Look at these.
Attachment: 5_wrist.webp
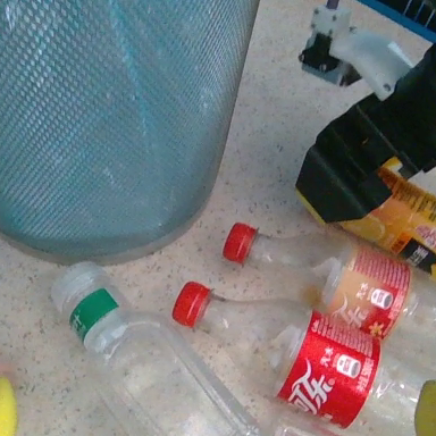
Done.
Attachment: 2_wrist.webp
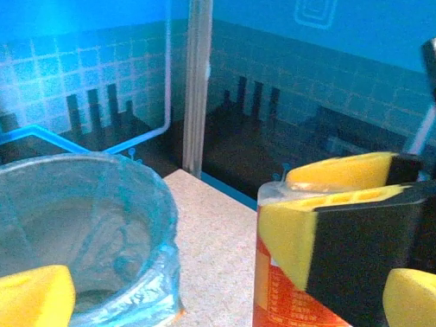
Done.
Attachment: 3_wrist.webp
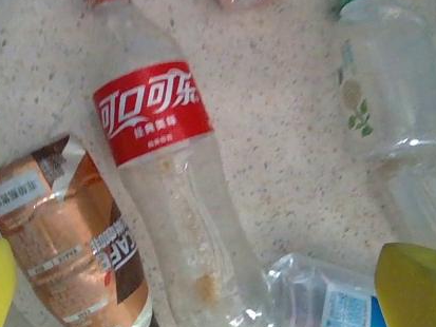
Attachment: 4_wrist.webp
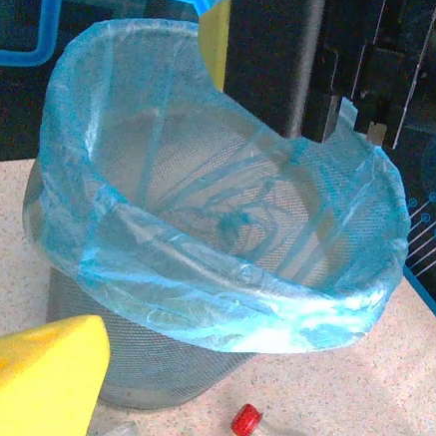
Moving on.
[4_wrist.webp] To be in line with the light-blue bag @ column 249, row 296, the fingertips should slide 12 millimetres left.
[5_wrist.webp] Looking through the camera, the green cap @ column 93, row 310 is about 279 millimetres away.
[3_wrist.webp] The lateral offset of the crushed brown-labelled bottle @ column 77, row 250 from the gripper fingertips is 57 millimetres left.
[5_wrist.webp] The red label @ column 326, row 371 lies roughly 183 millimetres from the fingertips.
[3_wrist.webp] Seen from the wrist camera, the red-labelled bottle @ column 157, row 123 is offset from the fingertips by 20 millimetres left.
